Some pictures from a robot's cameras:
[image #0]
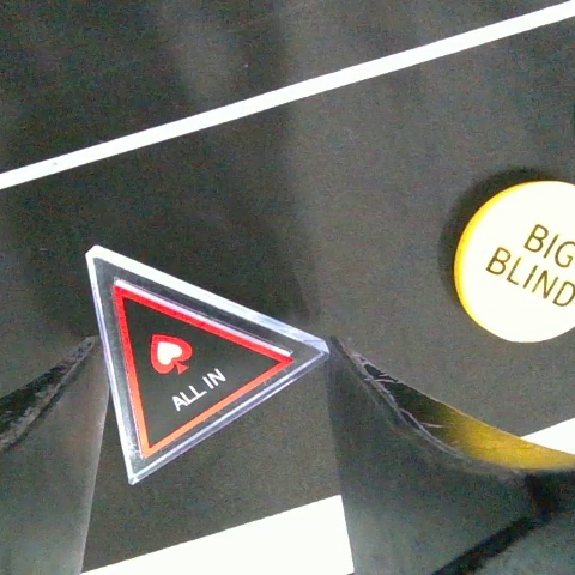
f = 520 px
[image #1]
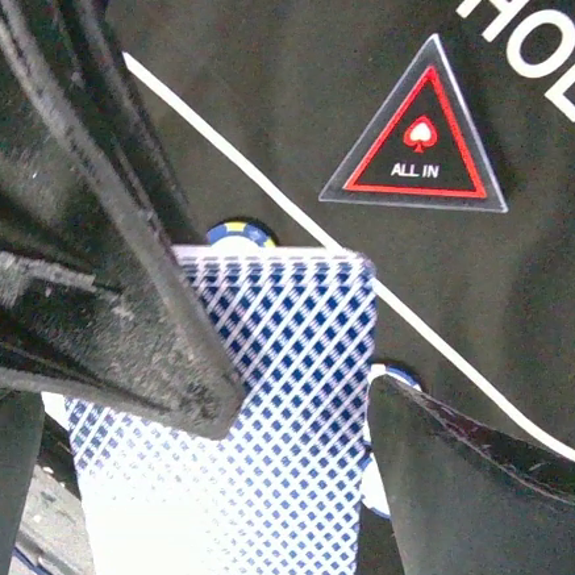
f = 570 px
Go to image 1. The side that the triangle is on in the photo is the right.
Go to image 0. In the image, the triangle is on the left.
